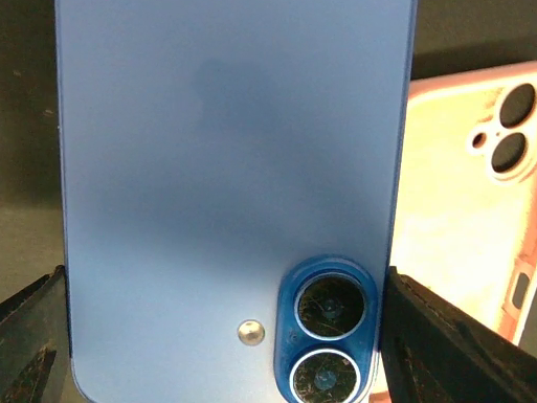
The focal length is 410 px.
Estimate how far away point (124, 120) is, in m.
0.082
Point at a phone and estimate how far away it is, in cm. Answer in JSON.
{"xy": [235, 34], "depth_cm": 7.9}
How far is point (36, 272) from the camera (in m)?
0.123
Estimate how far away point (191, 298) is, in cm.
8.8
